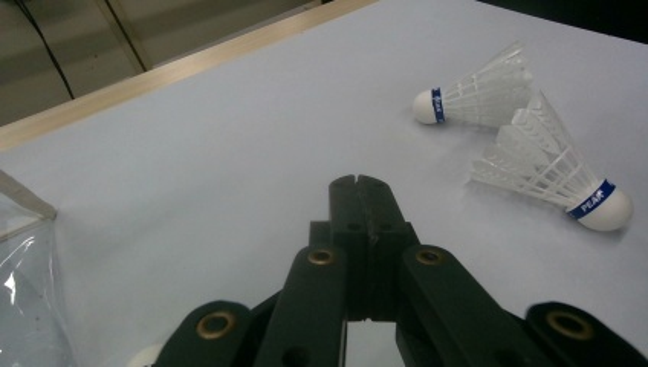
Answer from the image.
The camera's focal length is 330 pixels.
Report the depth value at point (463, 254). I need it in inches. 7.4 inches or so.
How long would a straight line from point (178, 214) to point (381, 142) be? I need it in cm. Best guess: 15.8 centimeters.
